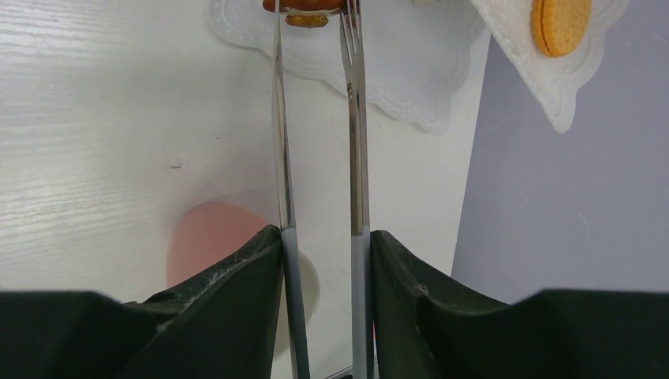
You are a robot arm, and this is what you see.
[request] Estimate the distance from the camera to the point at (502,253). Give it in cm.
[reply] 46.9 centimetres
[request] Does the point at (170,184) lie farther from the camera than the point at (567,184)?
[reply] No
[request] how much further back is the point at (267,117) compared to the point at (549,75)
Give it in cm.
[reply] 5.5 centimetres
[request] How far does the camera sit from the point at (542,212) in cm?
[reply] 41.7 centimetres
